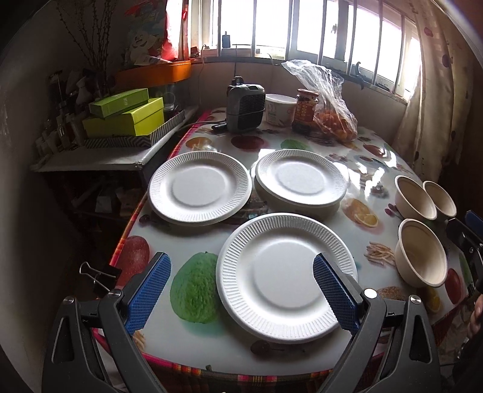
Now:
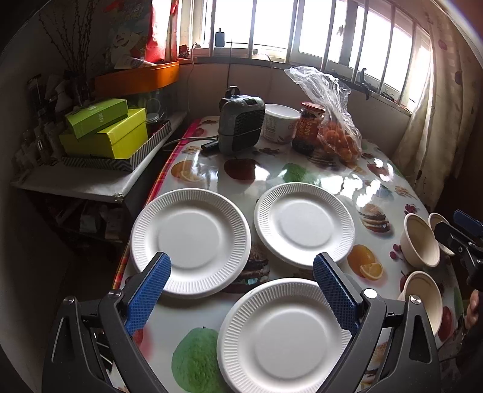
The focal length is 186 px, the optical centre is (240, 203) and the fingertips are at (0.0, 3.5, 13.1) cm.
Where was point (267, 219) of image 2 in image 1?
[266, 173]
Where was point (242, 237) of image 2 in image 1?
[244, 183]
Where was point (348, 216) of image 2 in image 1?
[340, 173]
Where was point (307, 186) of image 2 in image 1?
[302, 151]
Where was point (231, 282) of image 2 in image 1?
[233, 214]
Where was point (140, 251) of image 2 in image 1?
[156, 194]
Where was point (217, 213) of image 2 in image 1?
[224, 168]
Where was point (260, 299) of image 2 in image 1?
[259, 228]
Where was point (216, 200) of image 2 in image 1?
[223, 158]
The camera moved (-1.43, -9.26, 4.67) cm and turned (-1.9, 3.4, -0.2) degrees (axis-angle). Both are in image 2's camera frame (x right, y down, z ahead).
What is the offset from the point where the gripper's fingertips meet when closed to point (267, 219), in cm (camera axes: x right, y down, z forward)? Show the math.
Match in image 1: (266, 173)
Lens distortion: small
Without the rotation = (266, 173) rotated by (1.9, -3.4, 0.2) degrees = (255, 167)
Disparity in y = 167 - 219 = -52 px
Pixels from centre = 167 - 203 = -36 px
Depth = (focal length × move down - pixels from centre × move ahead) / disparity = (186 × (-9.26) - (-36) × 4.67) / (-52) = (-1722.36 - (-168.12)) / (-52) = -1554.24 / (-52) = 29.9 cm
Right of the camera = (x - centre x) × depth / focal length = (267 - 240) × 29.9 / 186 = 4.3 cm
Down from the camera = (y - centre y) × depth / focal length = (219 - 203) × 29.9 / 186 = 2.6 cm
Offset = (right, down, depth) - fingertips = (4.3, 2.6, 29.9) - (0.0, 3.5, 13.1) = (4.3, -0.9, 16.8) cm
Is that point where the fingertips would close? no
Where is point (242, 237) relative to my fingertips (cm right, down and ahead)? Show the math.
Match in image 1: (244, 183)
Lens distortion: small
Without the rotation = (244, 183) rotated by (1.9, -3.4, 0.2) degrees = (233, 177)
Disparity in y = 177 - 237 = -60 px
Pixels from centre = 177 - 203 = -26 px
Depth = (focal length × move down - pixels from centre × move ahead) / disparity = (186 × (-9.26) - (-26) × 4.67) / (-60) = (-1722.36 - (-121.42)) / (-60) = -1600.94 / (-60) = 26.7 cm
Right of the camera = (x - centre x) × depth / focal length = (242 - 240) × 26.7 / 186 = 0.3 cm
Down from the camera = (y - centre y) × depth / focal length = (237 - 203) × 26.7 / 186 = 4.9 cm
Offset = (right, down, depth) - fingertips = (0.3, 4.9, 26.7) - (0.0, 3.5, 13.1) = (0.3, 1.4, 13.6) cm
Is that point where the fingertips would close? no
